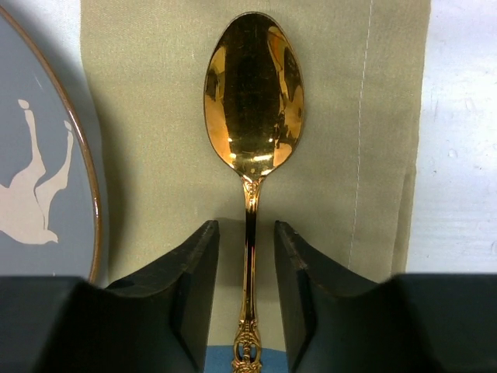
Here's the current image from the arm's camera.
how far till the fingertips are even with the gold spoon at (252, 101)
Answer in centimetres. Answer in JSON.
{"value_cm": 2.4}
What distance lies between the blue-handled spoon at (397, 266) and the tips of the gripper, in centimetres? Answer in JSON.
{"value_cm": null}
